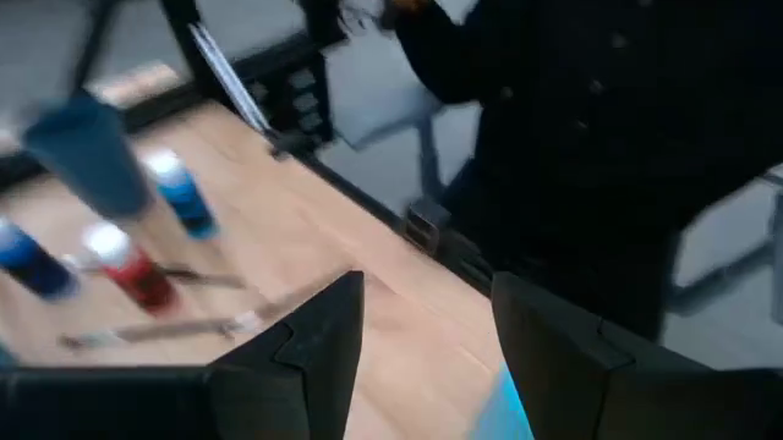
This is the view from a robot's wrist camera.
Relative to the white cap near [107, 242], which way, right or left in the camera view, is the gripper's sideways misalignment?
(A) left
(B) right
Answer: B
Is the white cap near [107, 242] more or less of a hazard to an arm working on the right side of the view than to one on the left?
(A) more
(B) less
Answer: B
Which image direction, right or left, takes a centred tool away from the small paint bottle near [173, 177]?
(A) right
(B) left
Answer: A
